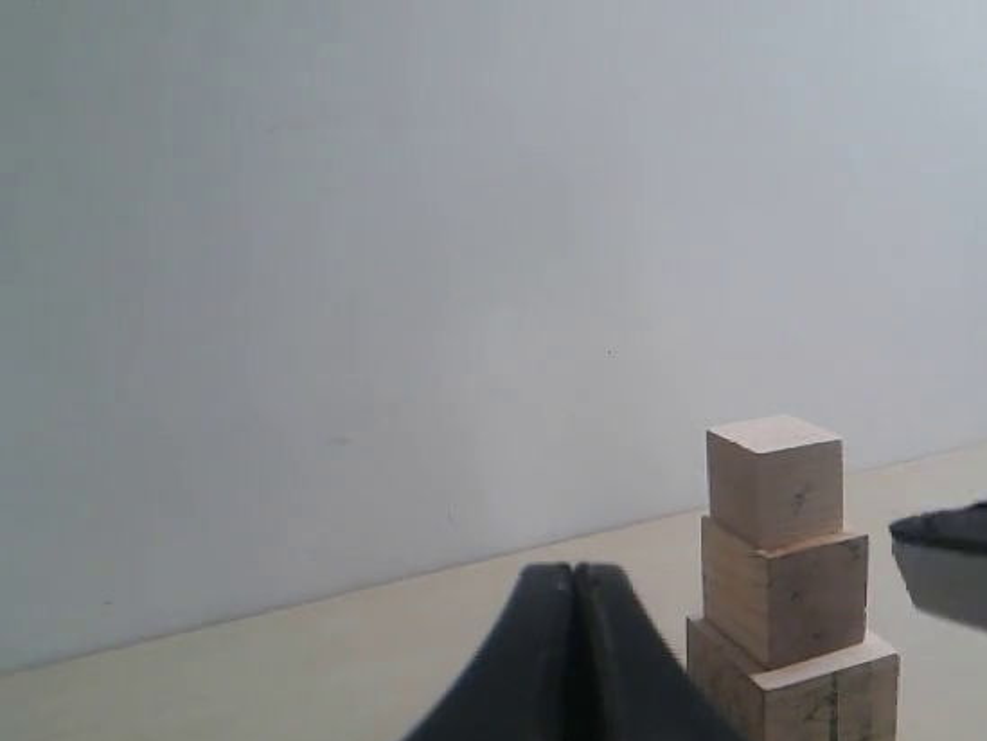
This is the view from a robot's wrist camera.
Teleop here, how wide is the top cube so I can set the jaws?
6.7 cm

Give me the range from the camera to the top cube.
42.3 cm

